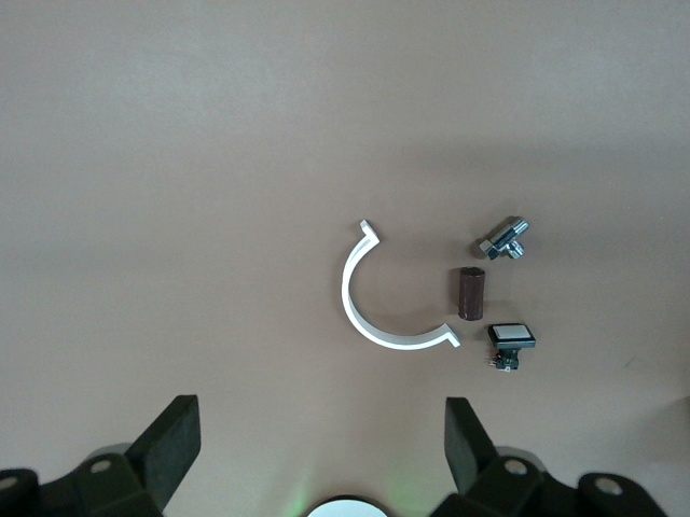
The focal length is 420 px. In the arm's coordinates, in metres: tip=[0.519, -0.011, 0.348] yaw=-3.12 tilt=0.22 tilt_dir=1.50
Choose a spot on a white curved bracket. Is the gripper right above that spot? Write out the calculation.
White curved bracket: at (425, 339)
Spot straight below the gripper: (345, 225)
Error right in the image ≈ 0.100 m
Error up in the image ≈ -0.149 m
Image right, in the arm's axes = (cos(yaw), sin(yaw)) = (cos(-3.12), sin(-3.12)) = (-1.000, -0.022)
Image up, in the arm's axes = (-sin(yaw), cos(yaw)) = (0.022, -1.000)
Move = error right · image right + error up · image up = 0.100 · (-1.000, -0.022) + (-0.149) · (0.022, -1.000) = (-0.103, 0.147) m
Target = tip + move = (0.519, -0.011) + (-0.103, 0.147) = (0.416, 0.136) m
Distance to move = √((-0.103)² + 0.147²) = 0.179 m
Lined up (within 0.02 m)? 0.179 ≥ 0.02, so no
